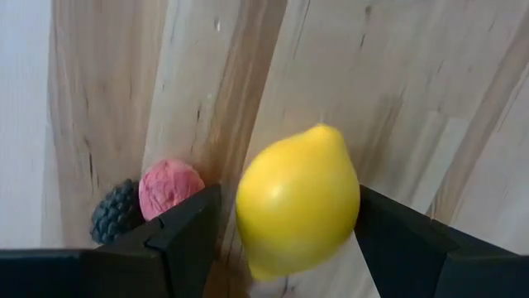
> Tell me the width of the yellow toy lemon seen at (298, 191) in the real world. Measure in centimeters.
about 4.3 centimeters
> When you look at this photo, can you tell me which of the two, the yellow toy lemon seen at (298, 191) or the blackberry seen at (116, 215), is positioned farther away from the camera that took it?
the blackberry
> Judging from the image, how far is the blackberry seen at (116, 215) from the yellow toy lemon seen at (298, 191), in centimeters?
about 7.6 centimeters
